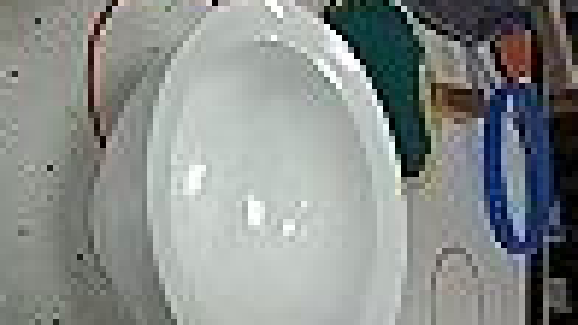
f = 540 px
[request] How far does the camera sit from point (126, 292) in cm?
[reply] 15.7 centimetres
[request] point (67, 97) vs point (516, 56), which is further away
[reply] Point (516, 56)
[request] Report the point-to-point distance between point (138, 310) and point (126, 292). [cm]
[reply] 0.7 centimetres
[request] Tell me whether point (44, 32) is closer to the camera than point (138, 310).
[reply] No
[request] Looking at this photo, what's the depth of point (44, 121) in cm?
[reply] 19.5 centimetres
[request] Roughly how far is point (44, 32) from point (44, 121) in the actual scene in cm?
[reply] 3.5 centimetres
